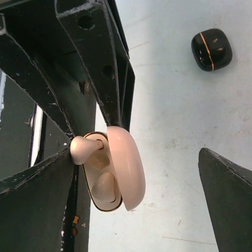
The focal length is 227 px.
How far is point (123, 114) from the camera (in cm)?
18.1
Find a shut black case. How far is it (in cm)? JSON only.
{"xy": [212, 48], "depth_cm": 27.6}
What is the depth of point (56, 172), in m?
0.118
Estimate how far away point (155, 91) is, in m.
0.305
